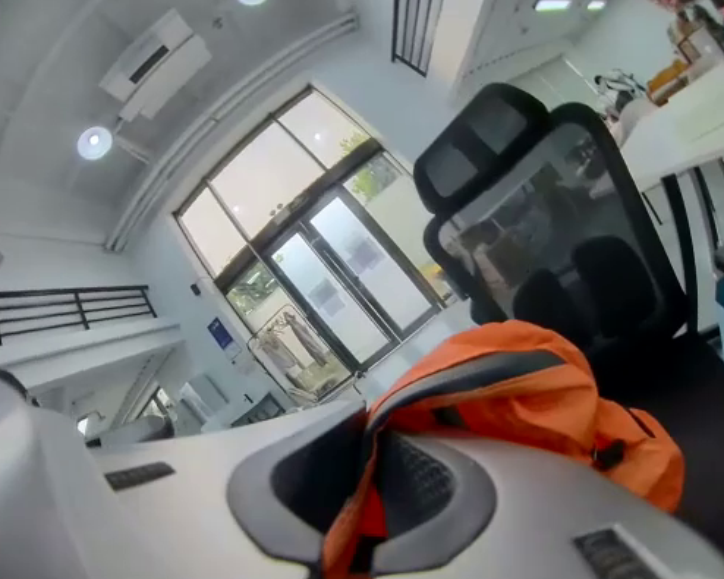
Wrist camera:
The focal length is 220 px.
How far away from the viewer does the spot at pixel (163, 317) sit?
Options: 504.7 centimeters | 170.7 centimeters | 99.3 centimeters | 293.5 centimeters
293.5 centimeters
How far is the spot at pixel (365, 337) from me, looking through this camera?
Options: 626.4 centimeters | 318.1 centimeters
318.1 centimeters
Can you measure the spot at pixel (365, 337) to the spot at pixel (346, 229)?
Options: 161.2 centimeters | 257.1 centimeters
161.2 centimeters
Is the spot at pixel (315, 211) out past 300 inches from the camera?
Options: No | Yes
No
